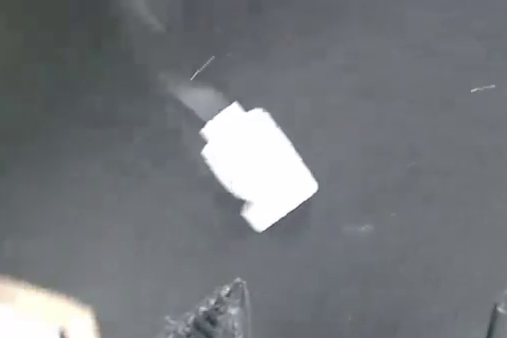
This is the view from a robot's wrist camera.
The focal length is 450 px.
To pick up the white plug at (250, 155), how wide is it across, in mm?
40 millimeters
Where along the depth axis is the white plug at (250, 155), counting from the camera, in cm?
22.3 centimeters
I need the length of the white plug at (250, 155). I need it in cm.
6.0 centimeters
